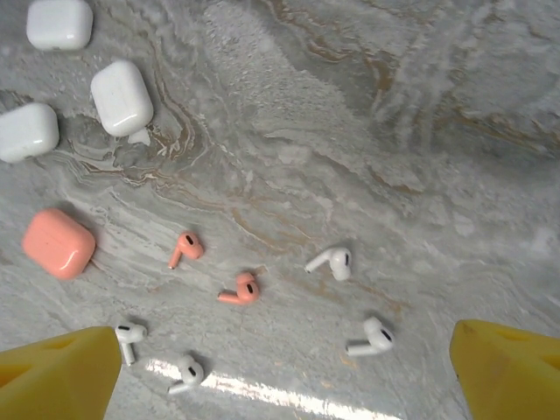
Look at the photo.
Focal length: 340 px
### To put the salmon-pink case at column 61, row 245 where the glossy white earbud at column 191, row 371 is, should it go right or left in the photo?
right

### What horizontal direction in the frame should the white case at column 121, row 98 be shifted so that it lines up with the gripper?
right

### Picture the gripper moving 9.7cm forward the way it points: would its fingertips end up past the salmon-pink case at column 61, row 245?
no

